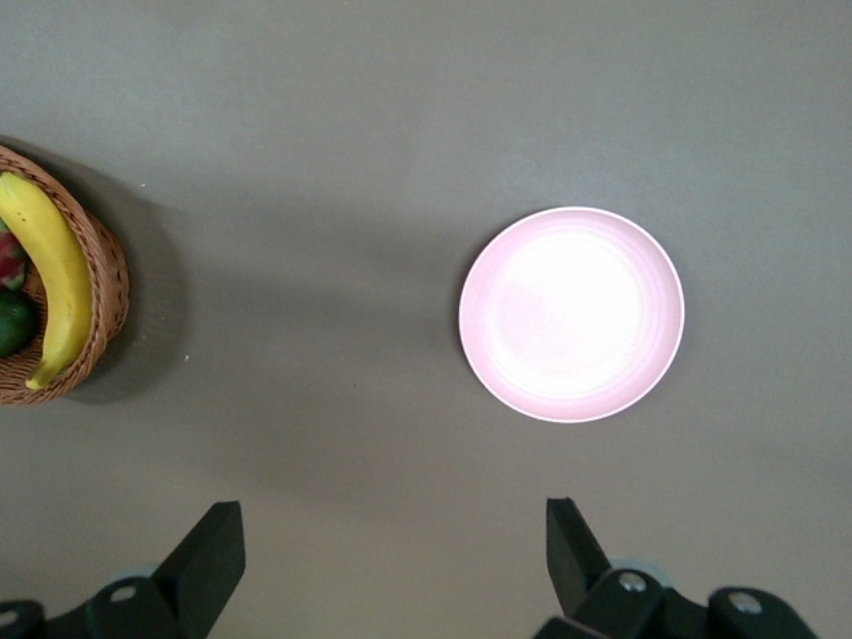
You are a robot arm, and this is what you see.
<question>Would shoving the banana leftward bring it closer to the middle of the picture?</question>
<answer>no</answer>
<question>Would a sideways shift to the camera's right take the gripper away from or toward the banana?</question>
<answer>away from</answer>
